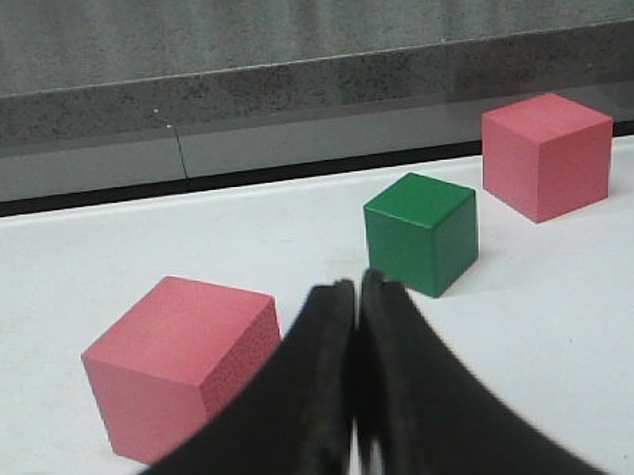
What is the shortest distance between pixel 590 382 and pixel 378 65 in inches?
10.50

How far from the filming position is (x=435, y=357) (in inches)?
3.67

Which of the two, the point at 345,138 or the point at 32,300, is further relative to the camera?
the point at 345,138

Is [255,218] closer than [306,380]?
No

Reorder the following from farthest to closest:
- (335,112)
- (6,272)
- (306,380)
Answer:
1. (335,112)
2. (6,272)
3. (306,380)

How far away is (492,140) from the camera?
47.4 cm

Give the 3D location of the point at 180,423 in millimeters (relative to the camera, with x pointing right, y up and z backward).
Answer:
(-56, -76, -307)

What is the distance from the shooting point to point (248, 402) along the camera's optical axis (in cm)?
8.3

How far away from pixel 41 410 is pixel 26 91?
24.2 centimetres

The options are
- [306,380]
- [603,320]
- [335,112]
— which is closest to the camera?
[306,380]

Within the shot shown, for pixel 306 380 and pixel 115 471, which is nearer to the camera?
pixel 306 380

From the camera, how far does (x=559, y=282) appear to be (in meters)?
0.406

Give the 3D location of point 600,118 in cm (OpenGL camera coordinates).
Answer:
(18.3, 7.6, -44.4)

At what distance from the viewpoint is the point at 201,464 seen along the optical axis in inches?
2.75

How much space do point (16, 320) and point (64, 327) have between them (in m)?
0.034

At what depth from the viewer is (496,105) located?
52.8 cm

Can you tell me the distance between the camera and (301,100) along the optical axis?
0.517 m

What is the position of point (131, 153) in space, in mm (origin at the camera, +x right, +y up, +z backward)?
(-141, 65, -547)

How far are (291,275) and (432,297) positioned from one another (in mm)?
92

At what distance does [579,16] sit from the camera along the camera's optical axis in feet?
1.671

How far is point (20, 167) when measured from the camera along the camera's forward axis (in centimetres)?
54.8

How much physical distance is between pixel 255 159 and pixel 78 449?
268 millimetres
